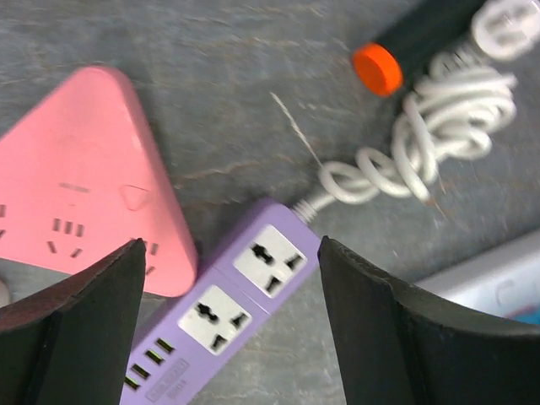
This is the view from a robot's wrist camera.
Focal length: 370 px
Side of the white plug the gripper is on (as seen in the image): left
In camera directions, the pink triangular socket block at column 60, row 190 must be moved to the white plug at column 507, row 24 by 0.246 m right, 0.093 m up and 0.008 m forward.
